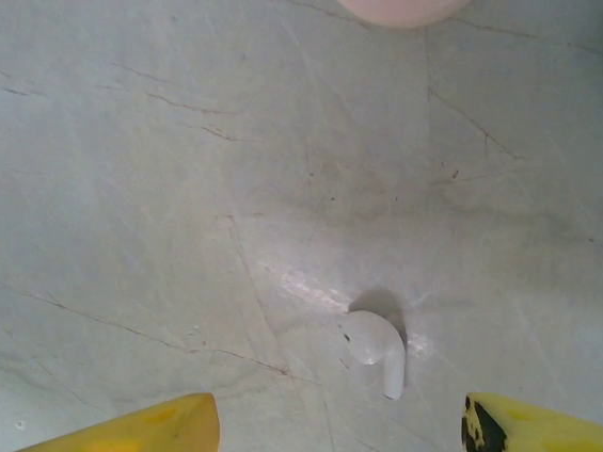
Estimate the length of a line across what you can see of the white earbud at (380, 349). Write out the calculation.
Physical size ≈ 2.9 cm
Endpoints: (349, 311), (404, 378)
Size in the image = √((404 − 349)² + (378 − 311)²) = 87 px
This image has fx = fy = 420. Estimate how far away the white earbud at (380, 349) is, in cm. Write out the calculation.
Distance = focal length × physical size / size in the image = 420 × 2.9 / 87 = 14.0 cm
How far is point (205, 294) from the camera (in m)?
0.144
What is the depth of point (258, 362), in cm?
14.9
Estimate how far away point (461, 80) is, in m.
0.098
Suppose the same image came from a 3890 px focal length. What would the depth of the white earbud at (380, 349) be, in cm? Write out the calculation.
Distance = focal length × physical size / size in the image = 3890 × 2.9 / 87 = 129.7 cm
